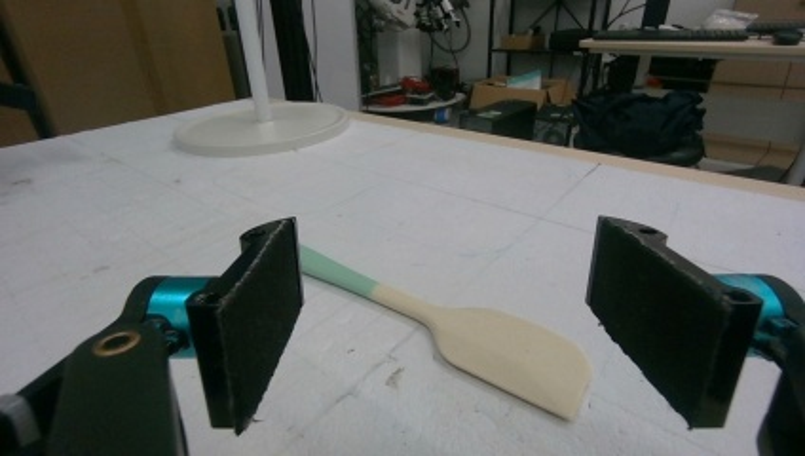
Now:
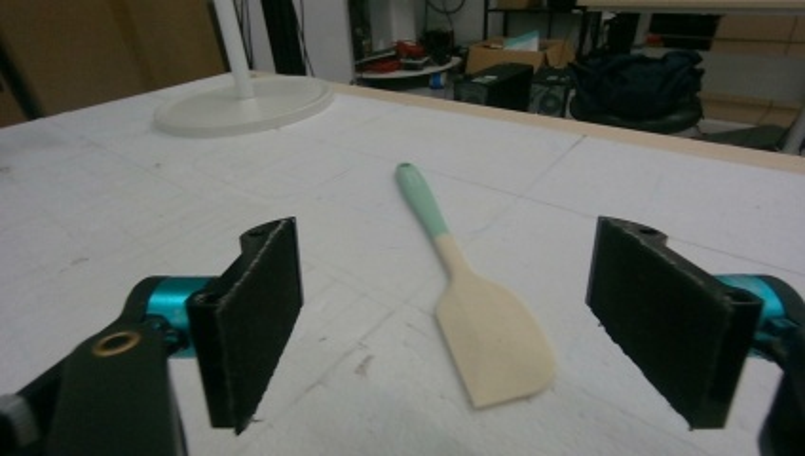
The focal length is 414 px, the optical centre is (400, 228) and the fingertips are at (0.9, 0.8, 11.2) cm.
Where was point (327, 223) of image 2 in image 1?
[348, 239]
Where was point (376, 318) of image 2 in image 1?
[404, 331]
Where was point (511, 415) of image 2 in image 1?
[550, 429]
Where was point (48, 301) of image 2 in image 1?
[70, 306]
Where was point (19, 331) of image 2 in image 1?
[41, 335]
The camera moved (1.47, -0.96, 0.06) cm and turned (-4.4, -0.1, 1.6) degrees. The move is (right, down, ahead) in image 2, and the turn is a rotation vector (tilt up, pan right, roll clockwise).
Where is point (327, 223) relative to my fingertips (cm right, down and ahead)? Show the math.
Match in image 1: (348, 239)
Lens distortion: small
With the camera's turn undone = (348, 239) rotated by (4.4, 0.1, -1.6) degrees = (349, 209)
Disparity in x = 349 - 327 = 22 px
Pixels from centre = 349 - 400 = -51 px
Depth = (focal length · move right - pixels from centre · move ahead) / disparity = (414 · 1.47 - (-51) · 0.06) / 22 = (608.58 - (-3.06)) / 22 = 611.64 / 22 = 27.8 cm
Right of the camera = (x - centre x) · depth / focal length = (327 - 400) · 27.8 / 414 = -4.9 cm
Down from the camera = (y - centre y) · depth / focal length = (223 - 228) · 27.8 / 414 = -0.3 cm
From the fingertips = (right, down, depth) - fingertips = (-4.9, -0.3, 27.8) - (0.9, 0.8, 11.2) = (-5.8, -1.1, 16.6) cm
Between the fingers? no
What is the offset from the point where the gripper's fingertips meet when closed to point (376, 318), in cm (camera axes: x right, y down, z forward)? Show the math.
Match in image 1: (404, 331)
Lens distortion: small
With the camera's turn undone = (404, 331) rotated by (4.4, 0.1, -1.6) degrees = (407, 298)
Disparity in x = 407 - 376 = 31 px
Pixels from centre = 407 - 400 = 7 px
Depth = (focal length · move right - pixels from centre · move ahead) / disparity = (414 · 1.47 - 7 · 0.06) / 31 = (608.58 - 0.42) / 31 = 608.16 / 31 = 19.6 cm
Right of the camera = (x - centre x) · depth / focal length = (376 - 400) · 19.6 / 414 = -1.1 cm
Down from the camera = (y - centre y) · depth / focal length = (318 - 228) · 19.6 / 414 = 4.3 cm
From the fingertips = (right, down, depth) - fingertips = (-1.1, 4.3, 19.6) - (0.9, 0.8, 11.2) = (-2.0, 3.5, 8.4) cm
Between the fingers? no
